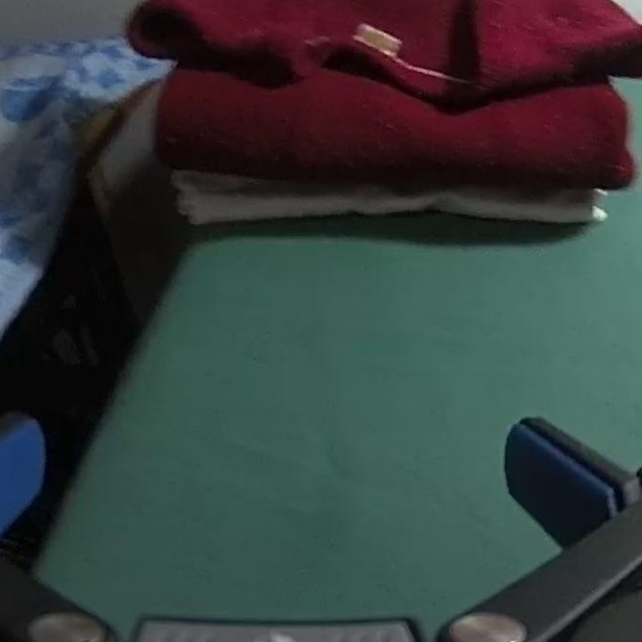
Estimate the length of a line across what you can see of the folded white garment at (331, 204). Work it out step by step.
Actual size ≈ 26.1 cm
Edges: (176, 198), (603, 217)
Size in pixels = √((603 − 176)² + (217 − 198)²) = 427 px
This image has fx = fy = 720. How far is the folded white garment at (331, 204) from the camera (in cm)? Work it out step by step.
Depth = focal length × actual size / size in pixels = 720 × 26.1 / 427 = 44.0 cm
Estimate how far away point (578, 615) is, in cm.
6.3
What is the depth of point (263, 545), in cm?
28.0
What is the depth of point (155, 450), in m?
0.322
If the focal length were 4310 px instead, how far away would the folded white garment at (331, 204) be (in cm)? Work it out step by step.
Depth = focal length × actual size / size in pixels = 4310 × 26.1 / 427 = 263.4 cm
